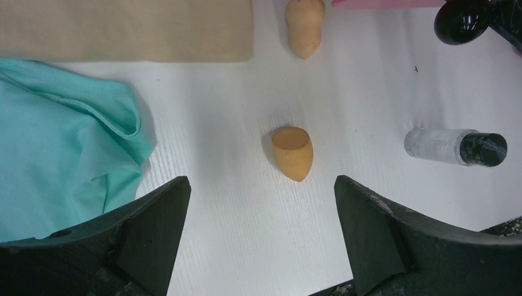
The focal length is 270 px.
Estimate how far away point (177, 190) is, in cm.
12.6
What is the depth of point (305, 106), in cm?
28.5
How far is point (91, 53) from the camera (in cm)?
22.6
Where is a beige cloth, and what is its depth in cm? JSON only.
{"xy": [53, 30], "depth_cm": 21.5}
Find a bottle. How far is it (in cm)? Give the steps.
Pixel: (465, 147)
Edges: (454, 163), (456, 129)
Size in pixels = √((456 - 454)² + (163 - 129)²) = 34 px
Physical size ≈ 3.3 cm
Depth = focal length × physical size / size in pixels = 270 × 3.3 / 34 = 26.2 cm
